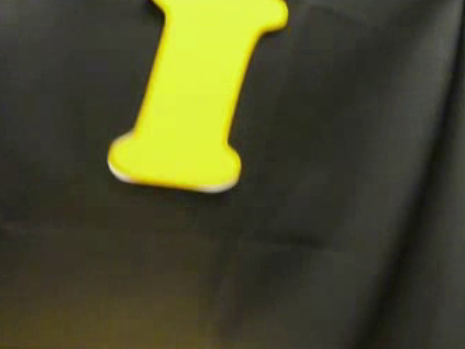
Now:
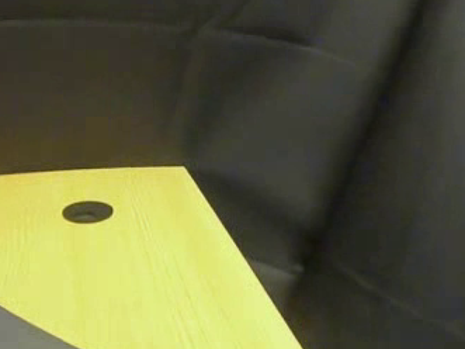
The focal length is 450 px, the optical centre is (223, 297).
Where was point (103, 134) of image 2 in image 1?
[152, 326]
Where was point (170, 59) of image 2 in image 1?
[210, 266]
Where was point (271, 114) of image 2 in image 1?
[294, 309]
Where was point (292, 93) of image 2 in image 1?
[312, 291]
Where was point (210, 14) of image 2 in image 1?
[244, 226]
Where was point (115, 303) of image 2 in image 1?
out of view
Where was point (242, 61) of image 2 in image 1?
[270, 265]
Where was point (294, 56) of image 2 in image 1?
[313, 259]
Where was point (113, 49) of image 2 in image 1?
[163, 257]
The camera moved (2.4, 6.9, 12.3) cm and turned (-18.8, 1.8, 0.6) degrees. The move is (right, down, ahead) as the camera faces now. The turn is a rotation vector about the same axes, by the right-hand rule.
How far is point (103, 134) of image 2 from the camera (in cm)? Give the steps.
Match in image 1: (152, 326)
Lens distortion: too large to triangulate
Depth by eye ≈ 53.6 cm
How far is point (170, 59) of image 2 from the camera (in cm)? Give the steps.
Match in image 1: (210, 266)
Lens distortion: too large to triangulate
Depth by eye ≈ 47.6 cm
